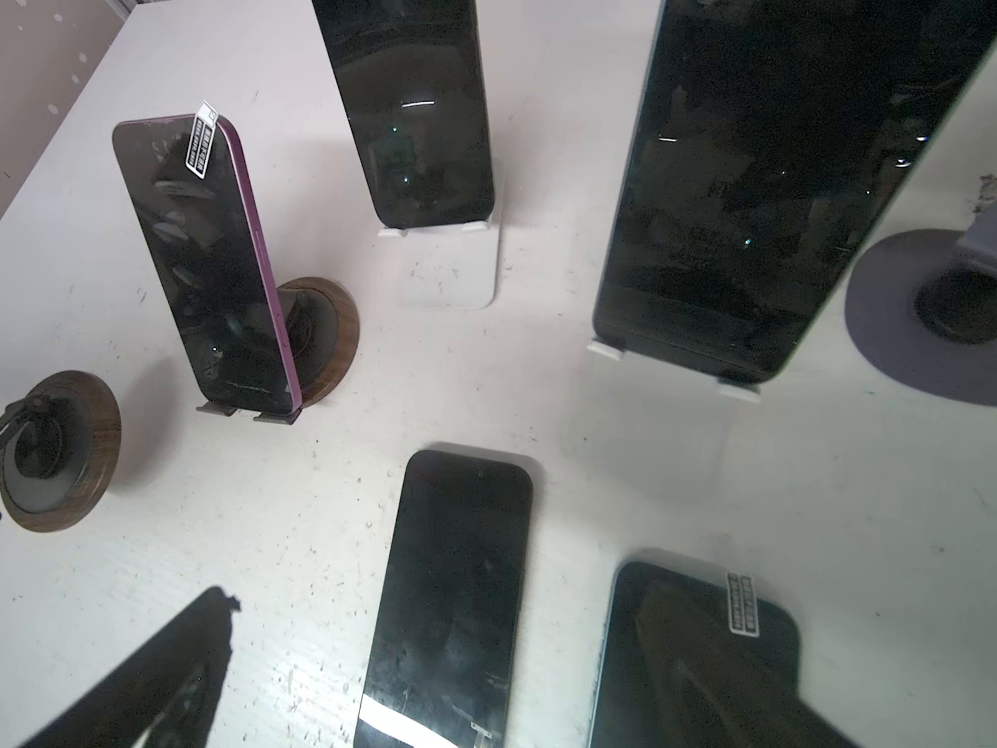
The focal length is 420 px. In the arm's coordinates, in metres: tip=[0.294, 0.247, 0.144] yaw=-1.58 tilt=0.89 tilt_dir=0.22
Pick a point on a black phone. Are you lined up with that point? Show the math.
Black phone: at (797, 100)
Going straight down, the gripper lands at: (509, 581)
Gap right in the image ≈ 0.099 m
Gap up in the image ≈ 0.117 m
Image right, in the arm's axes = (cos(yaw), sin(yaw)) = (cos(-1.58), sin(-1.58)) = (-0.009, -1.000)
Image up, in the arm's axes = (-sin(yaw), cos(yaw)) = (1.000, -0.009)
Move = gap right × image right + gap up × image up = 0.099 × (-0.009, -1.000) + 0.117 × (1.000, -0.009) = (0.116, -0.100) m
Goal = tip + move = (0.294, 0.247) + (0.116, -0.100) = (0.410, 0.147) m
Distance to move = √(0.116² + (-0.100)²) = 0.153 m
Lined up (within 0.02 m)? 0.153 ≥ 0.02, so no
